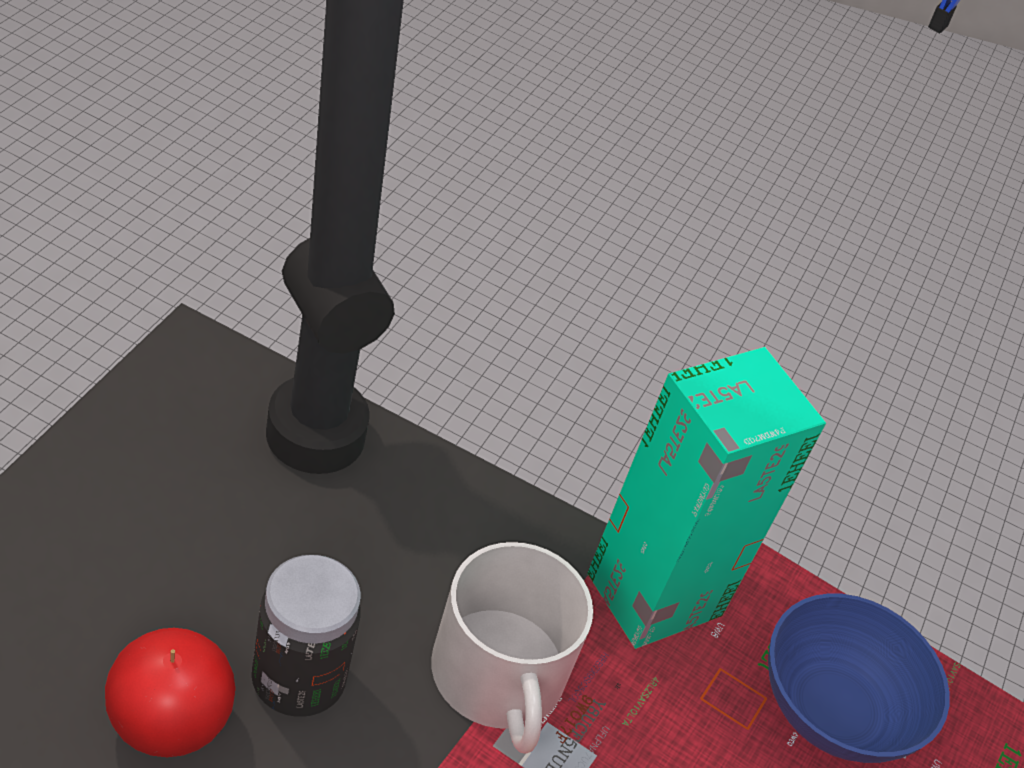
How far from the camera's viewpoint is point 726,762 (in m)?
0.95

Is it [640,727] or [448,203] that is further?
[448,203]

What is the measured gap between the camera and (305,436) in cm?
102.3

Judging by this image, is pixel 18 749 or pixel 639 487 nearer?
pixel 18 749

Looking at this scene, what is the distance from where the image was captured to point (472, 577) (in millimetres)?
945

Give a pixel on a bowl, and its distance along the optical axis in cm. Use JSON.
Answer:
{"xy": [857, 679], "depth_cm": 101.1}

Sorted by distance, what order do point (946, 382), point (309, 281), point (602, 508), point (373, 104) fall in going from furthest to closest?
point (946, 382), point (602, 508), point (309, 281), point (373, 104)

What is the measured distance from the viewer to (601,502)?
2.01 m

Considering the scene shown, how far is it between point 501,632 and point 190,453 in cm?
25.7

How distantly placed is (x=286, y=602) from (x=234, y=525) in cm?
16.5

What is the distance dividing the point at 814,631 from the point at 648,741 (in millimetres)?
149

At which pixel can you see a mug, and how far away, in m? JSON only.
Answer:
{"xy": [514, 622], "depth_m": 0.987}

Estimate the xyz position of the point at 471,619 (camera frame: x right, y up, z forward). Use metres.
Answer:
(-0.027, -0.158, 0.982)

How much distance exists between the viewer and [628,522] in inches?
37.97

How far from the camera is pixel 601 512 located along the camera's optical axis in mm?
2000

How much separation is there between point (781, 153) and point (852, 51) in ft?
1.41

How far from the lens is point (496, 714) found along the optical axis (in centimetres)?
92.3

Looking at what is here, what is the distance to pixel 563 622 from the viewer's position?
96.2cm

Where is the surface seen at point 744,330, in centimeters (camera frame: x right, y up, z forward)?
(36.8, 8.5, 231.1)
